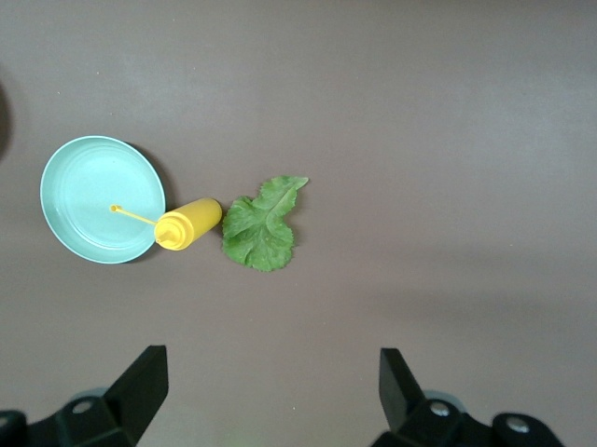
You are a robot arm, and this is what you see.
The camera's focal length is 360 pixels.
1. To tow the yellow bottle at (x=187, y=223) further from the centre of the photo, which side of it should the rope be tied to, right or left?
Left
2. Panning which way, right or left, would be a mistake if you want the yellow bottle at (x=187, y=223) centred in the shot?
Right
